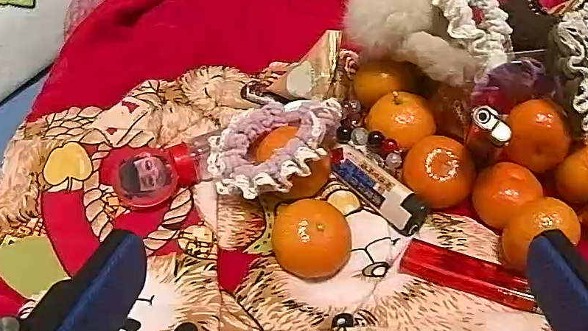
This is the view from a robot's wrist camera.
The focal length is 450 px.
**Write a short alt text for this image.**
Mandarins and small trinkets on a teddy bear print cloth in front of a gripper.

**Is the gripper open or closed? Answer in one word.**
Open

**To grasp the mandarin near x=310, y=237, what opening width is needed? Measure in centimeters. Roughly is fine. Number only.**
4

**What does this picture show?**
It shows a pile of mandarins mixed with small items, including a lilac and white crocheted ring, beads and a red-capped container, on a red cloth printed with teddy bears, with two dark blue gripper jaws at the bottom.

